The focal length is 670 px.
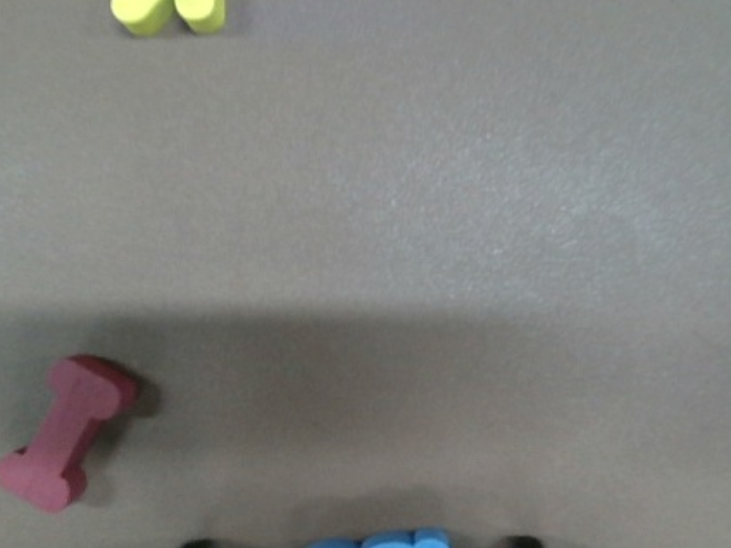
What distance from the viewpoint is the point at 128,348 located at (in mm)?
147

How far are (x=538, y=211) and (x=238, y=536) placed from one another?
97 mm

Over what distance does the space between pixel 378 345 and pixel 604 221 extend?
0.055 m

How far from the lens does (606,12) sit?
14.2 centimetres

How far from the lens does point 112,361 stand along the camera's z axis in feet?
0.483

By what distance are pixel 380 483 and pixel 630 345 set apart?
0.204ft

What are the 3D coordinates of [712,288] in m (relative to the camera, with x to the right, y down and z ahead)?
(0.075, 0.003, 0.139)

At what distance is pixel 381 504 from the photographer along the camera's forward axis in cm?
14.3

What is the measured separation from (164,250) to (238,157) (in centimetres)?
2.6

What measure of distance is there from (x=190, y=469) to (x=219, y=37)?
0.306 ft

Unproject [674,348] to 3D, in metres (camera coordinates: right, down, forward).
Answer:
(0.067, 0.016, 0.140)

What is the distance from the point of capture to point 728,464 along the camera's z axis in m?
0.139

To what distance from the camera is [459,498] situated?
142 millimetres

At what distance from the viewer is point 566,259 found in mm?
141

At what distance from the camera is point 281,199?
0.477 feet

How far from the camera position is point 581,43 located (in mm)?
142

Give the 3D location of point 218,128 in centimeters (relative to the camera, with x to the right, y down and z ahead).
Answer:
(-3.1, -3.1, 14.6)

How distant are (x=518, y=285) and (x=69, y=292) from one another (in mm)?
97
